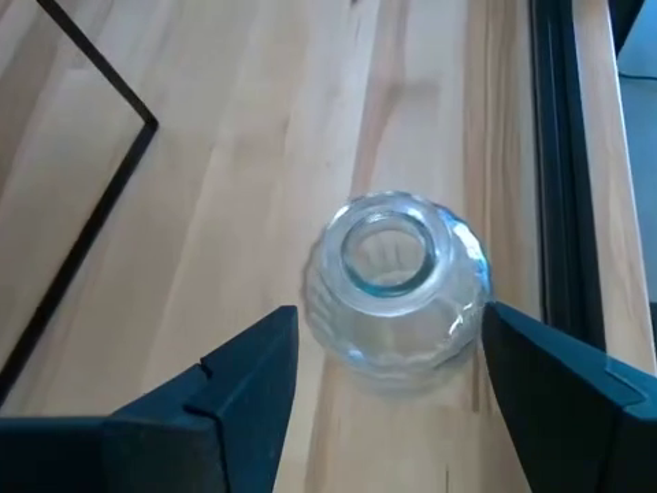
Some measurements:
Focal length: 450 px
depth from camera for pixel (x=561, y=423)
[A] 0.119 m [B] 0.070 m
[B]
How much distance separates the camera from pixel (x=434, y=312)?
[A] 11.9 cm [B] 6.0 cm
[A]
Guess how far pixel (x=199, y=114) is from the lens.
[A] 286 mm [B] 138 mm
[A]
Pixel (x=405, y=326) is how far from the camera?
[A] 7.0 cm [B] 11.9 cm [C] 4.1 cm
[B]
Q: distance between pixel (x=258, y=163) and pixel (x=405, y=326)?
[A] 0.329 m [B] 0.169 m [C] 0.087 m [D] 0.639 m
[B]
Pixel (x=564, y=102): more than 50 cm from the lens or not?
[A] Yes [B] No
[B]
